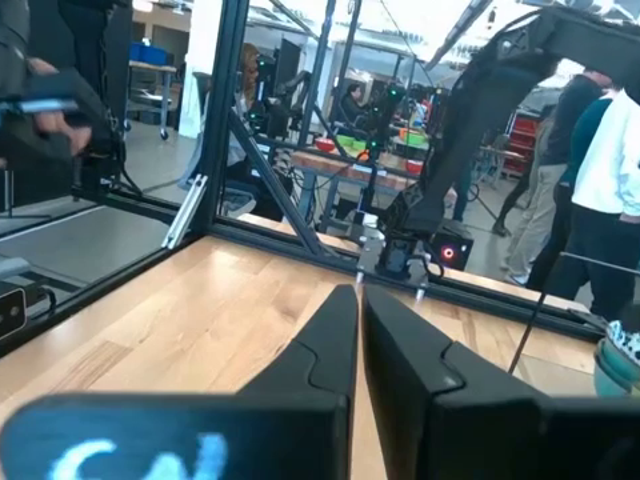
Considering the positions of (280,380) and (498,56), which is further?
(498,56)

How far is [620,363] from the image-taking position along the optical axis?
41.4 cm

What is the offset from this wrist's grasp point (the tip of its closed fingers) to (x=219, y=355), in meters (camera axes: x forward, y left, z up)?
(0.362, 0.118, -0.107)

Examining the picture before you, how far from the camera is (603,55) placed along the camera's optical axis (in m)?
0.427

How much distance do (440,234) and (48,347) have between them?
0.601 m

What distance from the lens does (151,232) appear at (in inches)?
30.16

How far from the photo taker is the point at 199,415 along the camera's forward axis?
35mm

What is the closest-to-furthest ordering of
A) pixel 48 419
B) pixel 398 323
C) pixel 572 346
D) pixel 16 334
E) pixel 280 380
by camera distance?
pixel 48 419 < pixel 280 380 < pixel 398 323 < pixel 16 334 < pixel 572 346

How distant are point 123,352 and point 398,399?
0.432 metres

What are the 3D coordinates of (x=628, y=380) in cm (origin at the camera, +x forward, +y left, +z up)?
(40.5, -28.4, -12.9)

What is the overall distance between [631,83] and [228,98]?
0.580 meters

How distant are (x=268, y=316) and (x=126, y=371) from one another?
0.669 feet

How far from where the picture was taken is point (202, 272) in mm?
660

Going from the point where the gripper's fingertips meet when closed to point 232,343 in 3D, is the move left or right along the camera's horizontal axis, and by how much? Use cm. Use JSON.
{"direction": "left", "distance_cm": 10.9}

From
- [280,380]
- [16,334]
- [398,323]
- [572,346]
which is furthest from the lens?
[572,346]

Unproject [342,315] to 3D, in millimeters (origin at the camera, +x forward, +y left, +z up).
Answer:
(87, -4, -15)

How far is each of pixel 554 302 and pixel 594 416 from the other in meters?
0.916

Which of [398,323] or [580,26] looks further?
[580,26]

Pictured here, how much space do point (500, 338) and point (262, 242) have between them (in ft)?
1.418

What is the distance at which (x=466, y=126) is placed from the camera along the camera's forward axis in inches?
23.57

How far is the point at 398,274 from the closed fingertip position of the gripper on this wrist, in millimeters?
682

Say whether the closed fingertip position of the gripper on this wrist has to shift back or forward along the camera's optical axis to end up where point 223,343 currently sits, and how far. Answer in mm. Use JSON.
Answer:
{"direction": "forward", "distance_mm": 386}

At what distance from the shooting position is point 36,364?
396mm

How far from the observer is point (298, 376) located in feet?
0.207

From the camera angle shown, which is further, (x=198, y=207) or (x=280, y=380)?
(x=198, y=207)

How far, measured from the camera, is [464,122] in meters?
0.596

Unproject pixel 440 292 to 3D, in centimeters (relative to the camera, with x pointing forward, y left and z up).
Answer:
(76.4, -20.9, -9.1)
